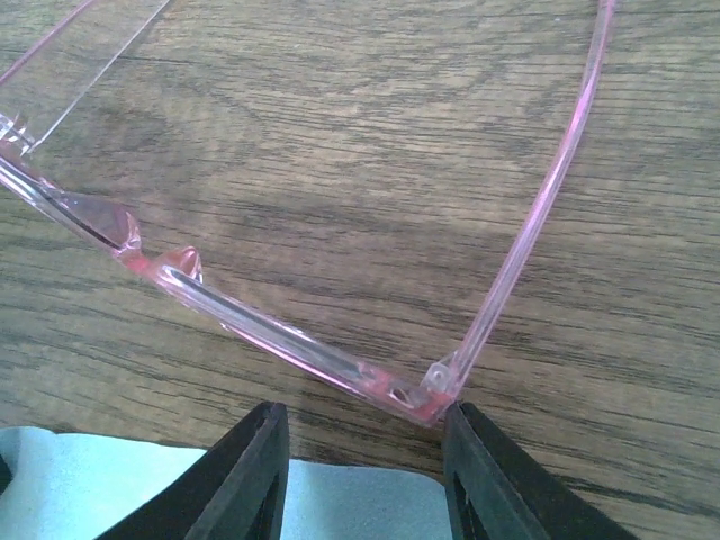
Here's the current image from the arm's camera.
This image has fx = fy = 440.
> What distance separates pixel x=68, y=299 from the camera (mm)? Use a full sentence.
The distance from the camera to pixel x=68, y=299 is 134 mm.
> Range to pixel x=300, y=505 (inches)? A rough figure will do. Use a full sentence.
Pixel x=300, y=505 sits 4 in from the camera.
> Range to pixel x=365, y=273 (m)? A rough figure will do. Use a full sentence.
Pixel x=365, y=273 sits 0.11 m from the camera.
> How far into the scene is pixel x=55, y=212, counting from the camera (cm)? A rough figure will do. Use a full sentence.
The range from the camera to pixel x=55, y=212 is 14 cm.
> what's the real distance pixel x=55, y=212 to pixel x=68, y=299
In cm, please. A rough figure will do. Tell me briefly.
Straight-line distance, pixel x=55, y=212 to pixel x=68, y=299: 3 cm.
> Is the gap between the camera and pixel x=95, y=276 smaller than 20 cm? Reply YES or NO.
YES
